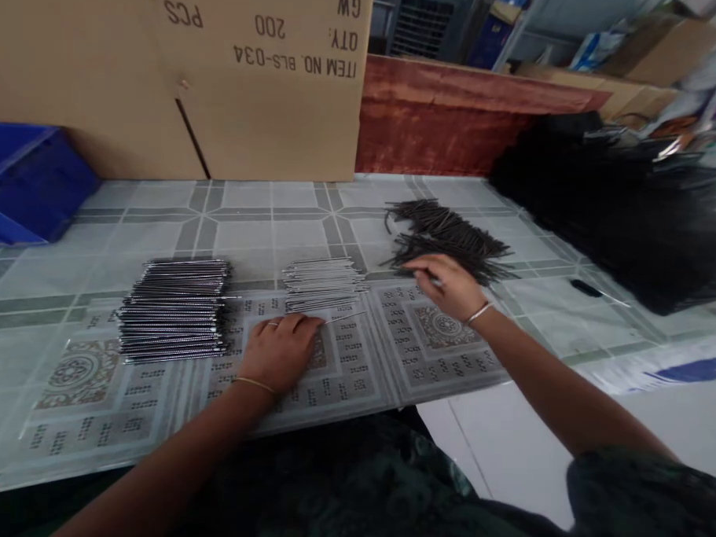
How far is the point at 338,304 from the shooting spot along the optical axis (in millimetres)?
406

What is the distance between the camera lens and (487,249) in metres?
0.55

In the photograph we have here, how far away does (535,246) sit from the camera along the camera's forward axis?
606mm

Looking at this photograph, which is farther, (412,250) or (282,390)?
(412,250)

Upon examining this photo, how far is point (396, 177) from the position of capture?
0.74m

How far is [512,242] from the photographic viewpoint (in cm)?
60.0

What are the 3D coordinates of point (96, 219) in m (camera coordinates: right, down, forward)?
(-0.479, -0.119, 0.474)

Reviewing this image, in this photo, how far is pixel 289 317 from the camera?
0.33 meters

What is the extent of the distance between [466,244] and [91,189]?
0.79 metres

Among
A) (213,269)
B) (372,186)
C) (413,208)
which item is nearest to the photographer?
(213,269)

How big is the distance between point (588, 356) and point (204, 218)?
0.78m

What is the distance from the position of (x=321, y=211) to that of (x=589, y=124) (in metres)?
0.71

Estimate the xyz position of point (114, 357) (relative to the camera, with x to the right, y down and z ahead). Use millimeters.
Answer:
(-304, 149, 312)

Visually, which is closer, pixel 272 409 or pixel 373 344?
pixel 272 409

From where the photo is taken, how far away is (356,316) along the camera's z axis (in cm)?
39.6

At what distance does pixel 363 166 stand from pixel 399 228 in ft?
0.97

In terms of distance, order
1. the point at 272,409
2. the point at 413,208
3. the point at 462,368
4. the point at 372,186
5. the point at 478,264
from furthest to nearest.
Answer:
the point at 372,186
the point at 413,208
the point at 478,264
the point at 462,368
the point at 272,409

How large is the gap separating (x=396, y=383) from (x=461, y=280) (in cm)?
20.5

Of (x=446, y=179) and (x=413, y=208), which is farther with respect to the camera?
(x=446, y=179)

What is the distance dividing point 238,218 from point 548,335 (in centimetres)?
66.0

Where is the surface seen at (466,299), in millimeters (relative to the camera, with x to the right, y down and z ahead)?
(139, 53, 313)

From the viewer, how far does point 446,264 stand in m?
0.34

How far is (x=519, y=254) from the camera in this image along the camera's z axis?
1.880 feet
